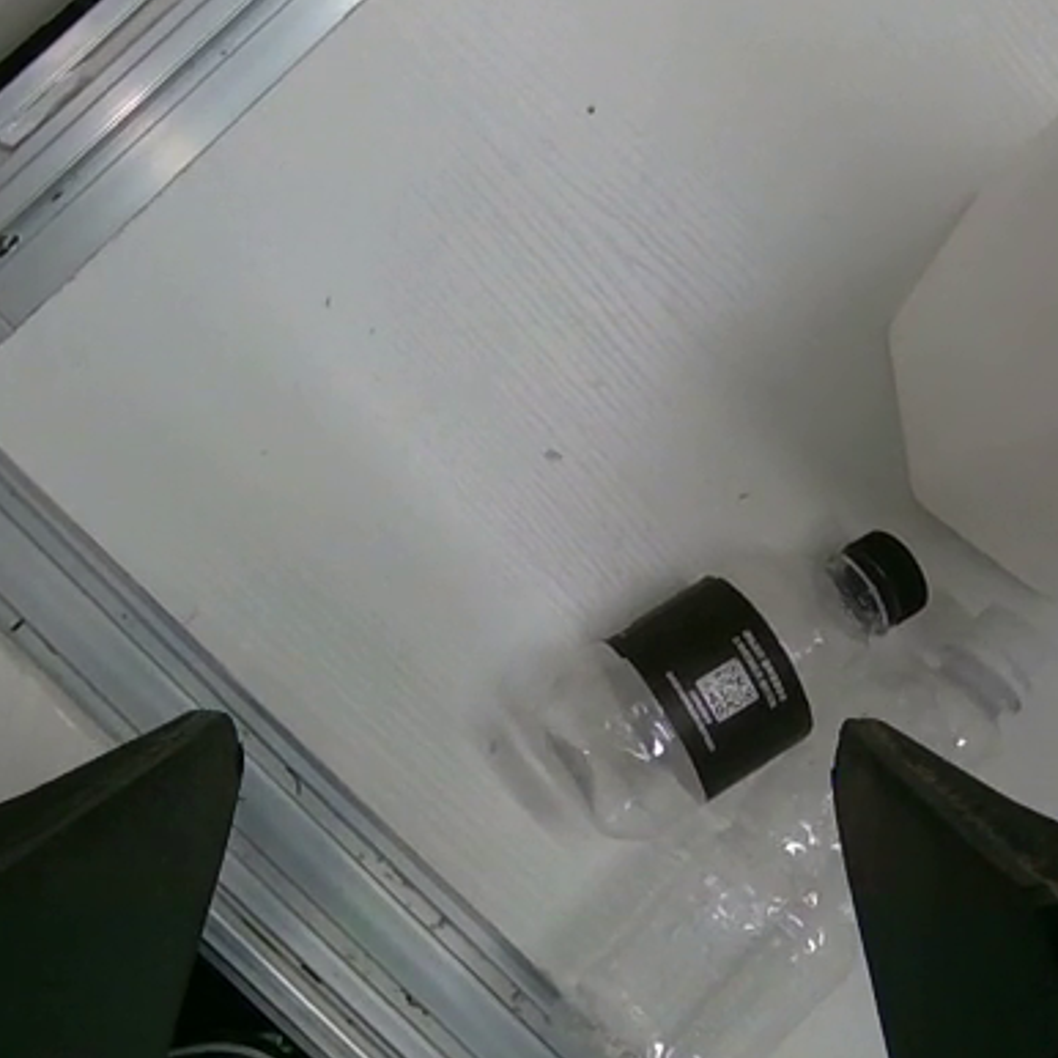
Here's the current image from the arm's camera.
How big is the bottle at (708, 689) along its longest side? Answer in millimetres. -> 150mm.
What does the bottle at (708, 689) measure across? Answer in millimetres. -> 59mm.
